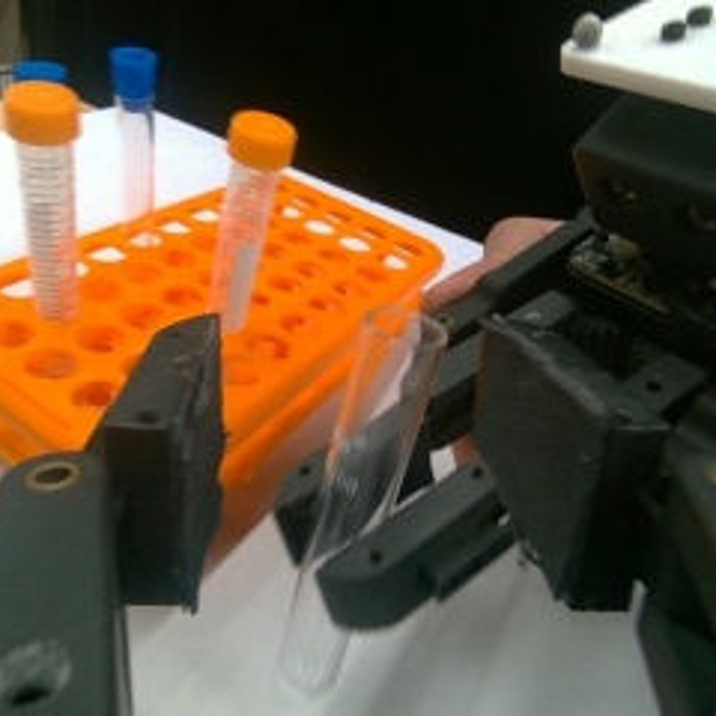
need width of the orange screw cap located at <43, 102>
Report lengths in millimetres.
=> 20 mm
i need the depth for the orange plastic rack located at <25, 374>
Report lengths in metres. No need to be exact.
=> 0.21 m
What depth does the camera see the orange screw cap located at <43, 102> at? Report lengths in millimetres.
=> 184 mm
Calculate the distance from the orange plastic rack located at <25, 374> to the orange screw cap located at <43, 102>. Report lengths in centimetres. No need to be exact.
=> 8 cm
